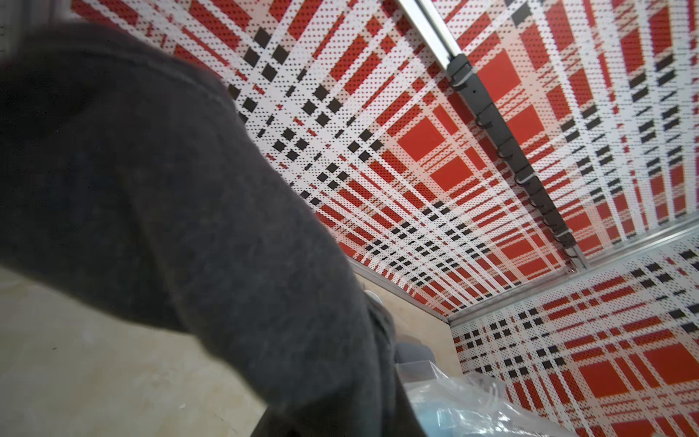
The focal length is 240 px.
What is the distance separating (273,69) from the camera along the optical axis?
39.5 cm

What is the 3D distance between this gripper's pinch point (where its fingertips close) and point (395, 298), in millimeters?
697

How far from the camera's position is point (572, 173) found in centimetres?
53.5

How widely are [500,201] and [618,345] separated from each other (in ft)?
1.604

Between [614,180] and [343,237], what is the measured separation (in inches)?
25.36

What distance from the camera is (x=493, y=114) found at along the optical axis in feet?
1.327

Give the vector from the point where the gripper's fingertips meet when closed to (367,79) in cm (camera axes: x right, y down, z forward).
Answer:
(2.4, -26.3, 31.2)

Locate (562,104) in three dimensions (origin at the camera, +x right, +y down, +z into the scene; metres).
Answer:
(0.370, -0.185, 0.434)

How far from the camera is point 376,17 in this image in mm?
350

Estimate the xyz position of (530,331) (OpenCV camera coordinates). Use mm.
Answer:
(571, 348, 791)

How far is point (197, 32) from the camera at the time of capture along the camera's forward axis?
358 mm

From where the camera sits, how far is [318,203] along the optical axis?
603 millimetres

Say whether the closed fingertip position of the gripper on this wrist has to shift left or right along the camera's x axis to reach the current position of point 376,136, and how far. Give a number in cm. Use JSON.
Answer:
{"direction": "right", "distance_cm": 4.6}

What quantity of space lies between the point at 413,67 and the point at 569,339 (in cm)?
84.0

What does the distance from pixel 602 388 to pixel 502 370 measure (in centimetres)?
23.7

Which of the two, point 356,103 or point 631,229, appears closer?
point 356,103

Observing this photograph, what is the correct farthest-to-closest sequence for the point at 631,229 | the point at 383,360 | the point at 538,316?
the point at 538,316
the point at 631,229
the point at 383,360

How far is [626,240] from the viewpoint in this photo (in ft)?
2.274

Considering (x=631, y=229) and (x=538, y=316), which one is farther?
(x=538, y=316)

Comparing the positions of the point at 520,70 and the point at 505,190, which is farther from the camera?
the point at 505,190

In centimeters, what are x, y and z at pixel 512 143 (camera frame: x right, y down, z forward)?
(28.6, -12.2, 44.2)

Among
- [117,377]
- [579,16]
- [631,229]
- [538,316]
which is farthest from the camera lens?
[538,316]

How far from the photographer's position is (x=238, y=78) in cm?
40.3

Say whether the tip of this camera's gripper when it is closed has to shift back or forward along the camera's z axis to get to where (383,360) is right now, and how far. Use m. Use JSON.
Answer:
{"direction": "back", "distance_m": 0.019}

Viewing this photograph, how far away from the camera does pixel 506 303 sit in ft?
2.840

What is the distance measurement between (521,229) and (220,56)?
2.523ft

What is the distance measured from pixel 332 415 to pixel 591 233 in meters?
0.898
